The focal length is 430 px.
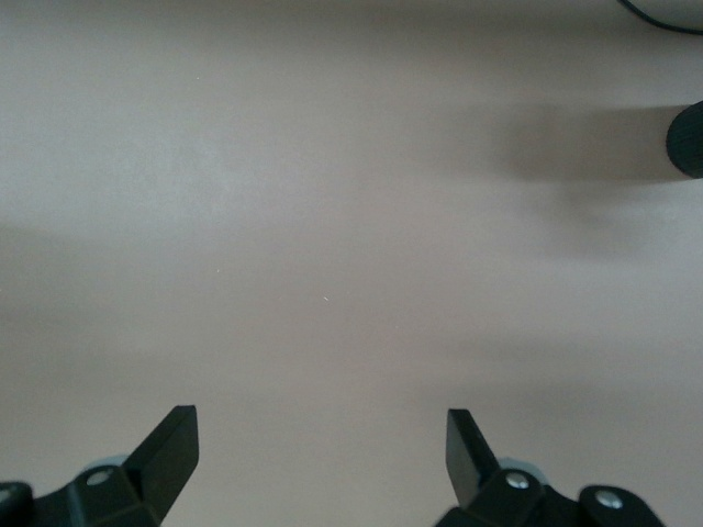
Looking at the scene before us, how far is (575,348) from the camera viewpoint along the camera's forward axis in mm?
566

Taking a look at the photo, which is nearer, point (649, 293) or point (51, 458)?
point (649, 293)

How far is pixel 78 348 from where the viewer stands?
58.5cm

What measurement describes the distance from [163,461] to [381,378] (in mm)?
473

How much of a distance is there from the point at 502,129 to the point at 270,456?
21.28 inches

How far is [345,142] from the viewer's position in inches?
21.83

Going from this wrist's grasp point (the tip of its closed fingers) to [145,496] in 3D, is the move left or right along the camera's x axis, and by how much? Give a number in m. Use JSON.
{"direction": "left", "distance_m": 0.046}

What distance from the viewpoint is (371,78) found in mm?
548

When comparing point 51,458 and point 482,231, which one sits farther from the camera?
point 51,458

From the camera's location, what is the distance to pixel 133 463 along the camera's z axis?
0.376 feet

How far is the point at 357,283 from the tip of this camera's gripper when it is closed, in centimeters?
40.6

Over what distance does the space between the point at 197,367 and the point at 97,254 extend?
205 millimetres

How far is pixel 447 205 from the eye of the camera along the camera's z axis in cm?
55.7

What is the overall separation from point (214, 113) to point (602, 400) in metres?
0.645

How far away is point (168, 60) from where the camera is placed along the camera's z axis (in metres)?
0.553

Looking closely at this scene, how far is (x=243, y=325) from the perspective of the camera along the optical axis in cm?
57.6

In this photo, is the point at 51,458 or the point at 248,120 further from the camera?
the point at 51,458

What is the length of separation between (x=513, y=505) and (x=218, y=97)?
1.893 feet

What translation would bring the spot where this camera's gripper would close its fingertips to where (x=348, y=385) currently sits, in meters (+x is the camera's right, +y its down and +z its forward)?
(0.003, 0.104, 0.414)

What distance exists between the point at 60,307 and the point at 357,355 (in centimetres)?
41.4

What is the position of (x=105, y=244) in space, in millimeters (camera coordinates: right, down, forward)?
(-337, -28, 573)

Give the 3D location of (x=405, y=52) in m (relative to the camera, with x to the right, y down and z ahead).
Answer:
(0.066, -0.275, 0.544)

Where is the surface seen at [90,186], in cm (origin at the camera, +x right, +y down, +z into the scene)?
(-35.5, -10.7, 56.8)

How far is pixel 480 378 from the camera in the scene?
0.572 m

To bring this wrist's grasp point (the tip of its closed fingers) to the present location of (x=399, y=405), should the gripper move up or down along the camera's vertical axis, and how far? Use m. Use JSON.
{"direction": "down", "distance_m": 0.132}
